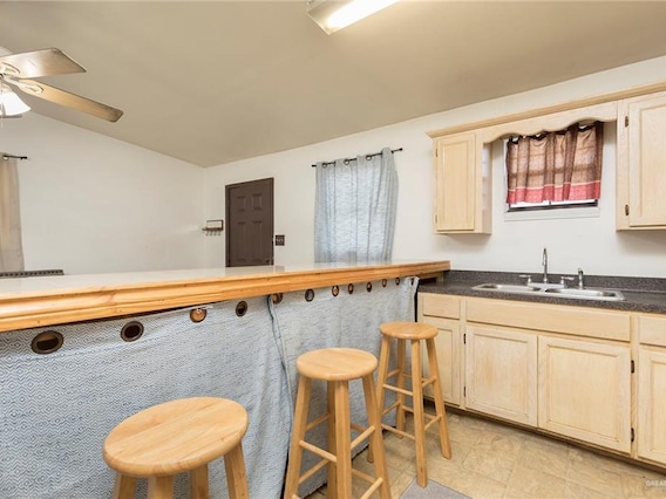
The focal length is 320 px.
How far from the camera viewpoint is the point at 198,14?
1938 mm

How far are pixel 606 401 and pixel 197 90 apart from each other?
3574 mm

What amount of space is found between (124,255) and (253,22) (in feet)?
10.8

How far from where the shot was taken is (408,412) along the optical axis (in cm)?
214

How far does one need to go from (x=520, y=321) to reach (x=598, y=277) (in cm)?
77

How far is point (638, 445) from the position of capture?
159 cm

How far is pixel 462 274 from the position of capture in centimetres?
272

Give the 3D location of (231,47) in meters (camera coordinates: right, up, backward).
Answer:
(-0.69, 1.37, -2.19)

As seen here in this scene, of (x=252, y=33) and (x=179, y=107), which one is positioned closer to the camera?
(x=252, y=33)

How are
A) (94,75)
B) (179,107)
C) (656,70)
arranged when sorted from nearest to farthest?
(656,70) → (94,75) → (179,107)

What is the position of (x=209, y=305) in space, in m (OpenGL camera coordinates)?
(-0.44, -0.20, -1.15)

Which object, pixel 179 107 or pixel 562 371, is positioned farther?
pixel 179 107

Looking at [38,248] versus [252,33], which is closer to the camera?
[252,33]

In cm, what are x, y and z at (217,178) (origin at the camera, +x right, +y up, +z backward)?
(-170, 104, -477)

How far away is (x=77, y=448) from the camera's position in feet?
2.84

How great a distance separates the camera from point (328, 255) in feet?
11.4

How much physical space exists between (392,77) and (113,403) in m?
2.49

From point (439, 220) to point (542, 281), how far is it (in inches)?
33.8

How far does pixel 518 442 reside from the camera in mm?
1903

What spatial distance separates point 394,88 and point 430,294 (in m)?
1.62

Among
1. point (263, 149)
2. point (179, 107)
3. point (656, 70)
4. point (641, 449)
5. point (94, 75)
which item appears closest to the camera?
point (641, 449)

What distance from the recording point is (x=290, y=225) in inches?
156

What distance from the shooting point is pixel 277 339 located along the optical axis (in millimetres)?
1365
